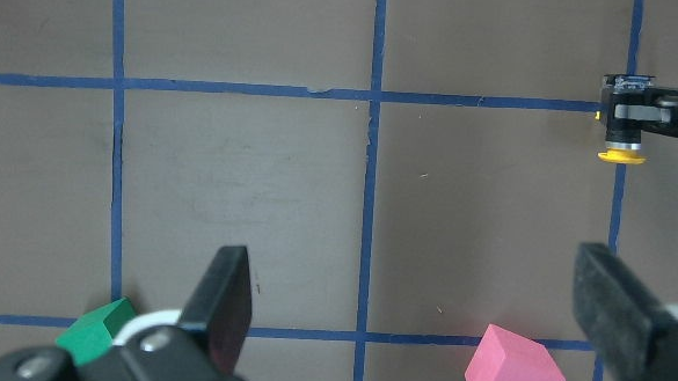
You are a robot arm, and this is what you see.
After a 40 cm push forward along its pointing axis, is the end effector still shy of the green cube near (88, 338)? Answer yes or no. No.
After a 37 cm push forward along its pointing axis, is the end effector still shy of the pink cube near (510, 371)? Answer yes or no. No.
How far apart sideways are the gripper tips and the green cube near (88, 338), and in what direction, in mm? Left 263 mm.
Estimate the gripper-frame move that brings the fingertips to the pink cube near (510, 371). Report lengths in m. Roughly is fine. Right 0.10 m, down 0.24 m and forward 0.27 m.
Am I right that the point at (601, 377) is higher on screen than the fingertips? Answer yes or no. No.
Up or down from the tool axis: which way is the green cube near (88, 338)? Down.
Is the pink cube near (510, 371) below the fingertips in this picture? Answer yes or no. Yes.
